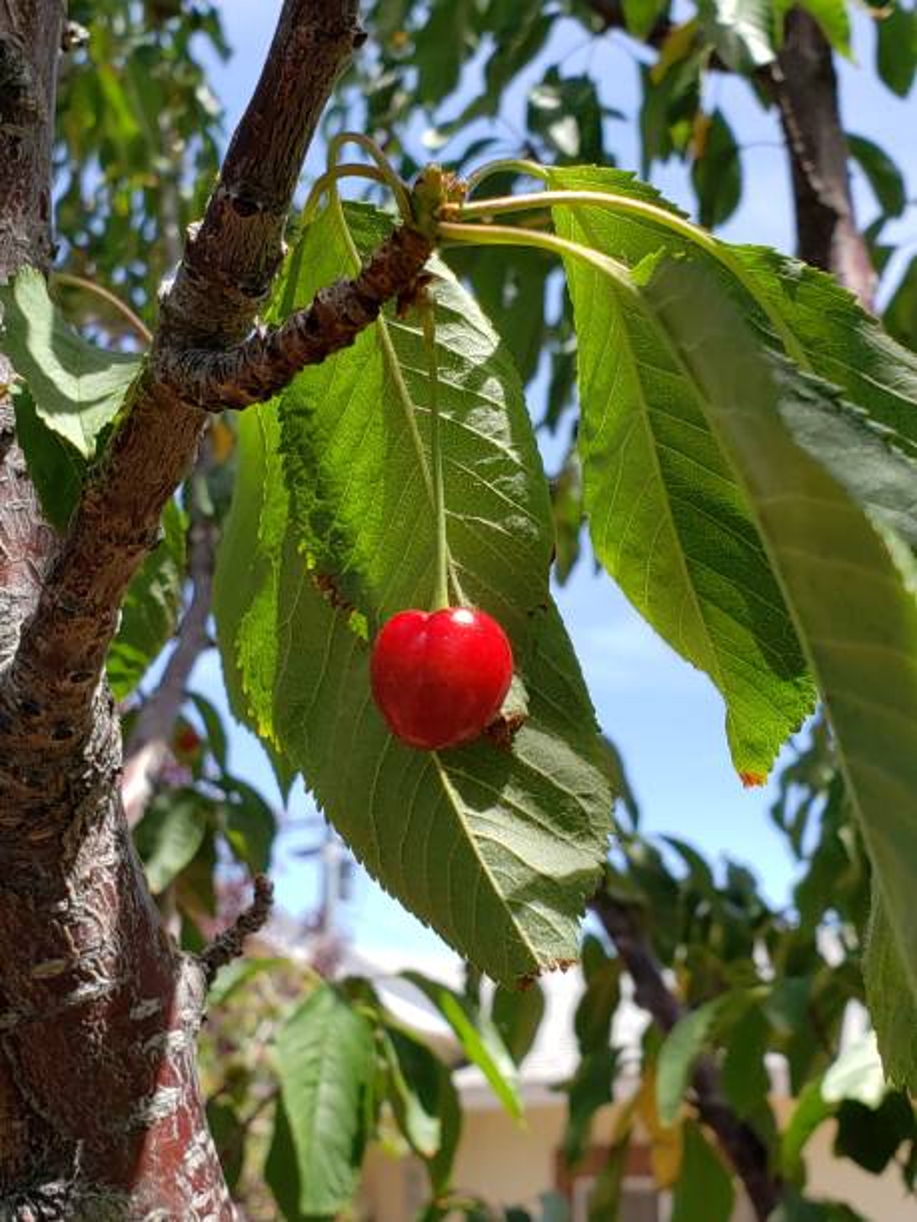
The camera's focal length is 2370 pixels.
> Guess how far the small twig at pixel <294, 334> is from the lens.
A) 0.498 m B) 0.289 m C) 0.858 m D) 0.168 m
B
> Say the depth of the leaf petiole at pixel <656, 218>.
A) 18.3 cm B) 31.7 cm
B
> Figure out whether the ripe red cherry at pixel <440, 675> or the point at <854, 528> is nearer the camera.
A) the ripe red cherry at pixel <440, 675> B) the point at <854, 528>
B
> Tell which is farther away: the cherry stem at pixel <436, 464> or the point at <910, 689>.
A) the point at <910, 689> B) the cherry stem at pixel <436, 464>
B
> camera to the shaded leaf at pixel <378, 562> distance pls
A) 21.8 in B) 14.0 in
B
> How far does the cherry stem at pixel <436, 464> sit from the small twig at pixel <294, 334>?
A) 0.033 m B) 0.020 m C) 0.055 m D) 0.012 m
C
